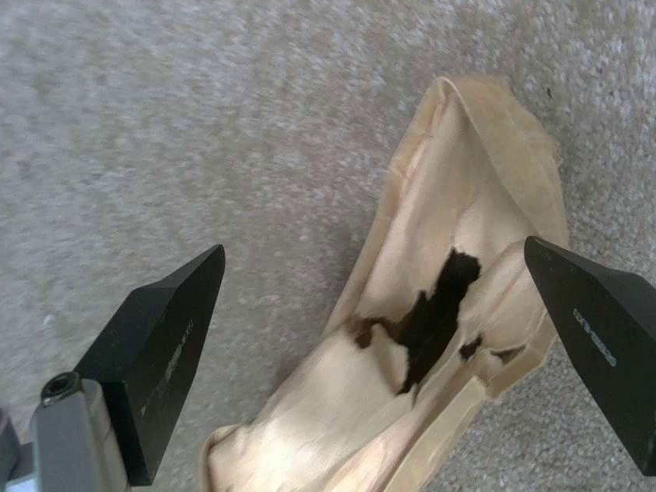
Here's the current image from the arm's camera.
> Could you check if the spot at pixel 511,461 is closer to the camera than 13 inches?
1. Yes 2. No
1
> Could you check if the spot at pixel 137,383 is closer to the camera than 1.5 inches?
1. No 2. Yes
1
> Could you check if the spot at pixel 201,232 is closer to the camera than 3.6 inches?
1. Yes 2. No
2
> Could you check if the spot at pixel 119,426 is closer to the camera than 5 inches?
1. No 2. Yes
2
